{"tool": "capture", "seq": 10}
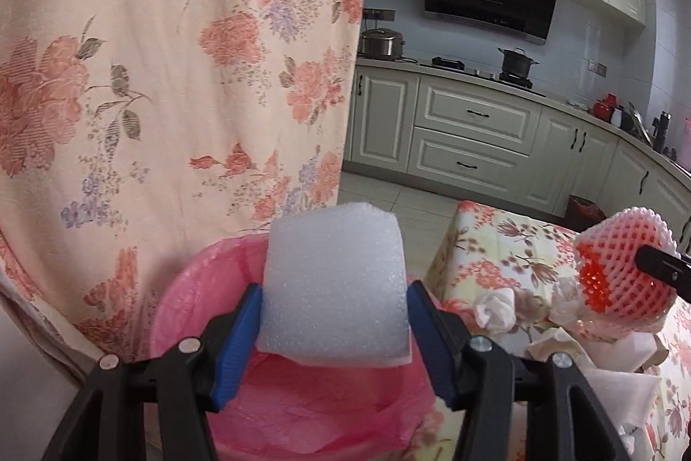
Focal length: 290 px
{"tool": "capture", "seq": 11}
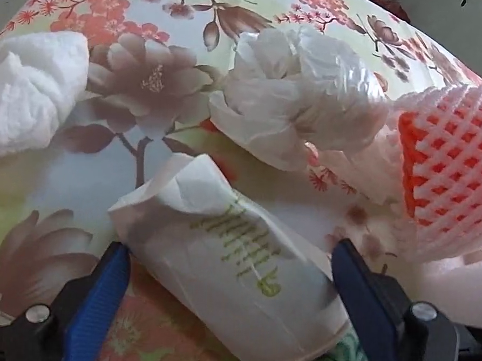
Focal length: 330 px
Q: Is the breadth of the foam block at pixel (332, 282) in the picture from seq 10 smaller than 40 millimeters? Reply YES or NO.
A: NO
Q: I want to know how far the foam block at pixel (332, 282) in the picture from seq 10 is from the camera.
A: Maybe 108 millimeters.
